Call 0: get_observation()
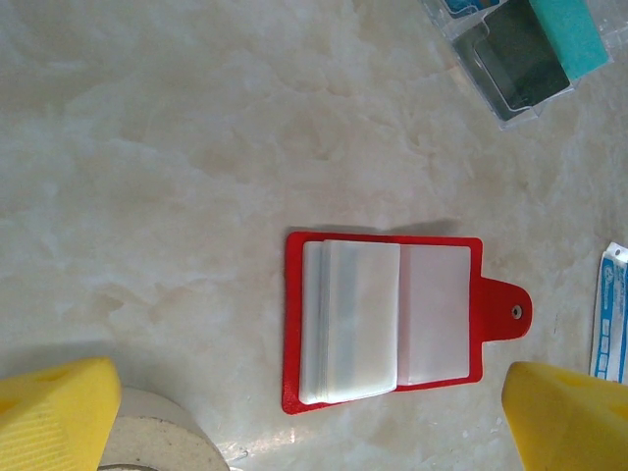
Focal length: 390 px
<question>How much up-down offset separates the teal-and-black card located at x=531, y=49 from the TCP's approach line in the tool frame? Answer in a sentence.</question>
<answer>Offset is 7.4 cm up.</answer>
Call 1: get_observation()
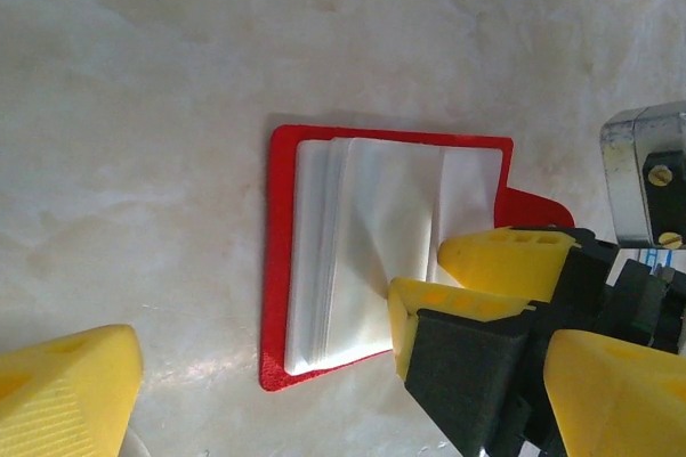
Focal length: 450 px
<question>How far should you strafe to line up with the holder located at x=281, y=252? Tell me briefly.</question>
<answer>Close to 2.4 cm to the left.</answer>
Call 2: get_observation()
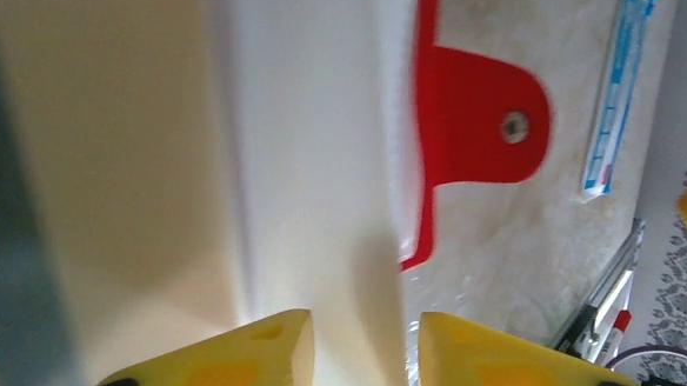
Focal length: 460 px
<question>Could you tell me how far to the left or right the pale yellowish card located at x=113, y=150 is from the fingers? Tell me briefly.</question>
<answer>Close to 5.1 cm to the left.</answer>
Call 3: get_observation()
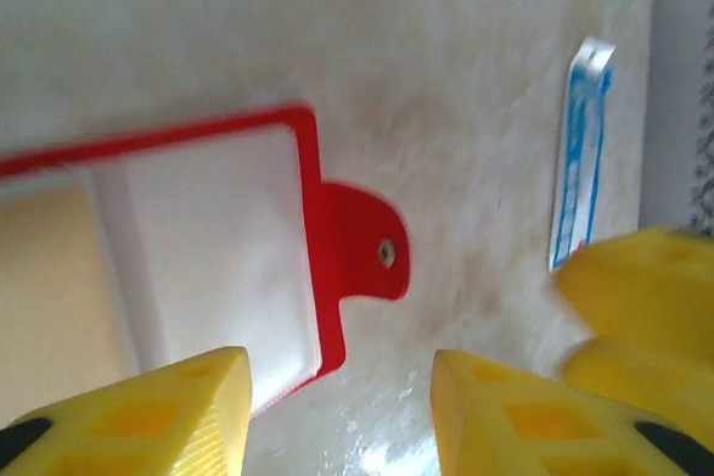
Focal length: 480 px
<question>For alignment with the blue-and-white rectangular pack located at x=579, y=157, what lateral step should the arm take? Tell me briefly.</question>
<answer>19.1 cm to the right.</answer>
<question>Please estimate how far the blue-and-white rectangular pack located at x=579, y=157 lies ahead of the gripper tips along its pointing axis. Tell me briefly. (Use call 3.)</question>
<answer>About 28.8 cm, forward only.</answer>
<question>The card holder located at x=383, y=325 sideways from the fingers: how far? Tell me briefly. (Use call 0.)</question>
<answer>4.7 cm to the right, more or less.</answer>
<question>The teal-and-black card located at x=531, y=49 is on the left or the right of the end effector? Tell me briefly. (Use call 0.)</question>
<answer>Should be right.</answer>
